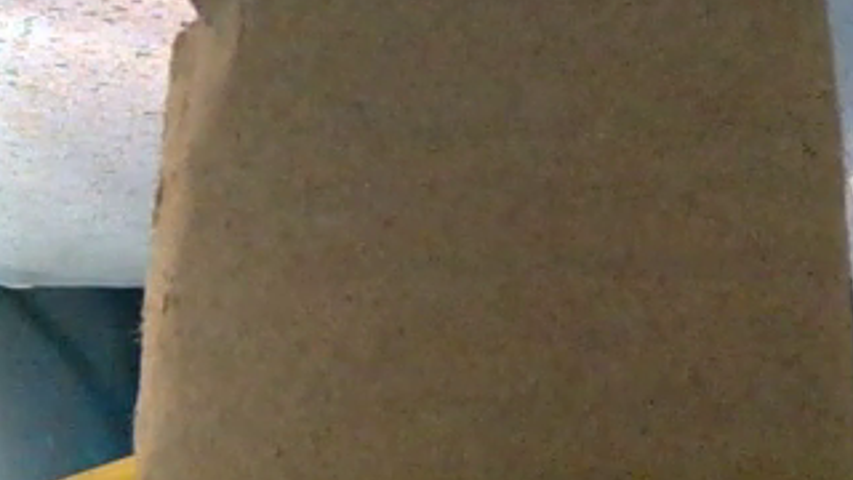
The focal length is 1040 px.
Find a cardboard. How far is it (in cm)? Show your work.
Position in the image: (502, 449)
Endpoints: (171, 101), (833, 101)
Apparent size = 833 - 171 = 662 px
Real size: about 3.8 cm
Depth = focal length * real size / apparent size = 1040 * 3.8 / 662 = 6.0 cm
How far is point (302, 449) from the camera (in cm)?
5.6
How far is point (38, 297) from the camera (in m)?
0.778
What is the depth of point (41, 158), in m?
0.345
